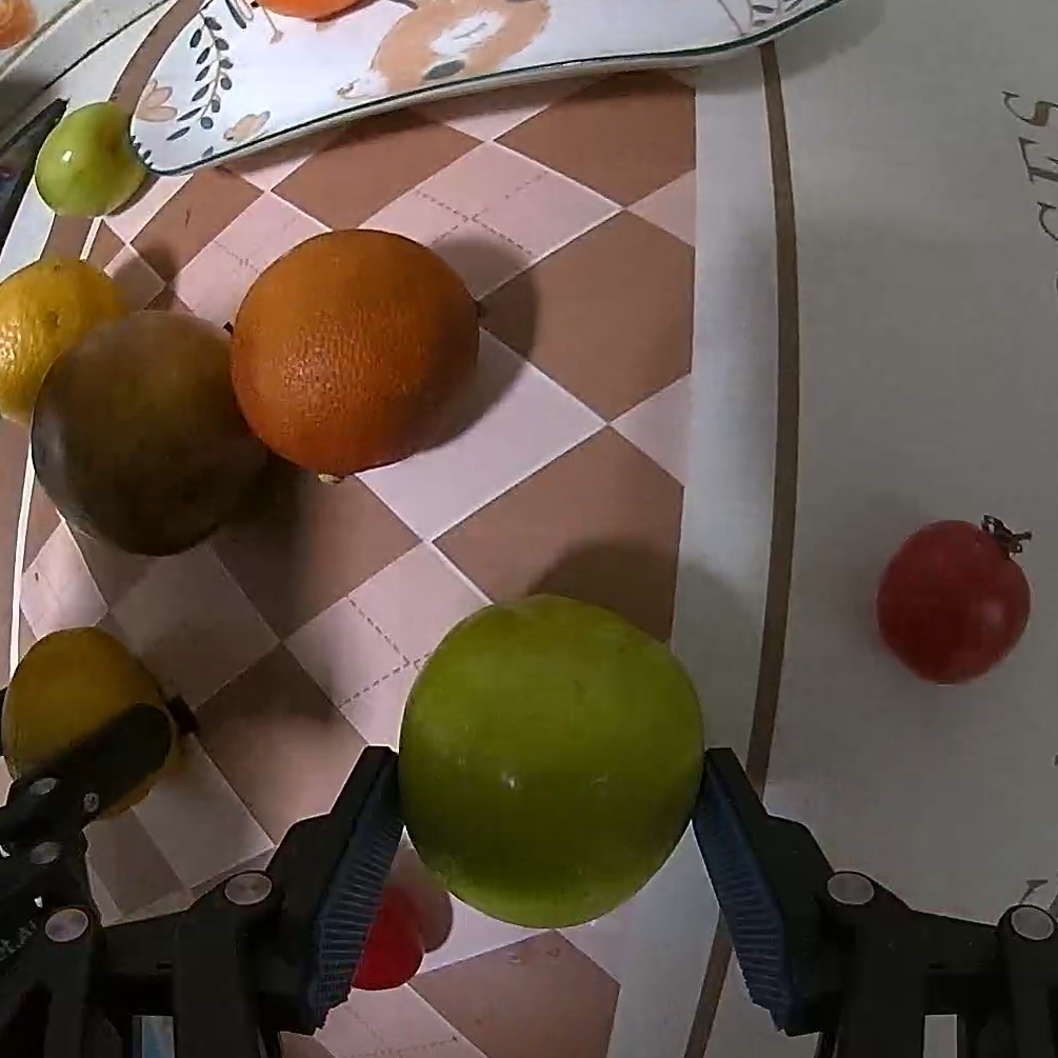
Question: If they were exactly equal in size, which would fill less of the frame: the green apple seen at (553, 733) or the yellow fruit seen at (51, 304)?
A. the green apple B. the yellow fruit
Answer: B

Question: If a background remover erased everything farther away than the nearer of the yellow fruit seen at (51, 304) and the green apple, would the yellow fruit seen at (51, 304) survive?
A. no B. yes
Answer: A

Question: Going left to right through the image, is the small red tomato seen at (957, 590) the first of the green apple and the small red tomato seen at (957, 590) you would count?
A. yes B. no
Answer: B

Question: If I put my fingers on the right side of the small red tomato seen at (957, 590), from the camera's view, are they between the small red tomato seen at (957, 590) and the yellow fruit seen at (51, 304)?
A. yes B. no
Answer: B

Question: If a printed copy of the photo were rotated by 180 degrees twice, where would the yellow fruit seen at (51, 304) be, right or left?
A. right B. left
Answer: B

Question: Pulling the oval patterned plate seen at (290, 72) toward the side edge of the photo it's closest to: right or left?
A. left B. right
Answer: A

